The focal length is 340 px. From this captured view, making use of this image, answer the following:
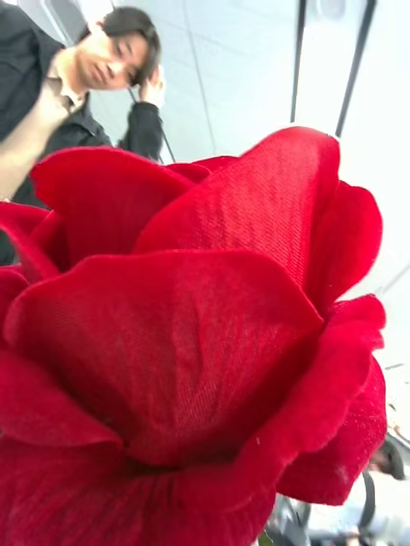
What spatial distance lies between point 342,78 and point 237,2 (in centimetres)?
65.3

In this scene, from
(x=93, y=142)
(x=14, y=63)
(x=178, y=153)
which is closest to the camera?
(x=14, y=63)

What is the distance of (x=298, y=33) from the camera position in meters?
1.614

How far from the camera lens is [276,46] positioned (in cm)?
174.8

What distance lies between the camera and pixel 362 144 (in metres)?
1.933

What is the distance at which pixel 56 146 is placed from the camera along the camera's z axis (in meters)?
0.835

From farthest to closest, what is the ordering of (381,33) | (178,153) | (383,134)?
(178,153) → (383,134) → (381,33)

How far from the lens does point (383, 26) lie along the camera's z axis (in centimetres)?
138.8

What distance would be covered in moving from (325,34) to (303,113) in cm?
49.6

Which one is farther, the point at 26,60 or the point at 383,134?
the point at 383,134

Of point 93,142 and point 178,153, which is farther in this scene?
point 178,153

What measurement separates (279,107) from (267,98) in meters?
0.095

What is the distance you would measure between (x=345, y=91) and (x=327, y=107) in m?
0.152

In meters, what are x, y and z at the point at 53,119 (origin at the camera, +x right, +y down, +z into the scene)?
(-0.365, -0.378, 0.811)

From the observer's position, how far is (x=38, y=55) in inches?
28.70

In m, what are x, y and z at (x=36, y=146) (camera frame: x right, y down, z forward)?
(-0.396, -0.303, 0.790)

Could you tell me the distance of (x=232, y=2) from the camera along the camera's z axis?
1.672 metres

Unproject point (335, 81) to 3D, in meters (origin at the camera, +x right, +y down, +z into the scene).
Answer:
(0.678, -0.988, 1.703)

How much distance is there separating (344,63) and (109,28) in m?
1.316

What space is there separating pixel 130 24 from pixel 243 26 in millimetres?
1312

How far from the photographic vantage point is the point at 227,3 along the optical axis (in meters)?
1.696

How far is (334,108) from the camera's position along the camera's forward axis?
1.844m

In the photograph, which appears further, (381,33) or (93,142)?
(381,33)
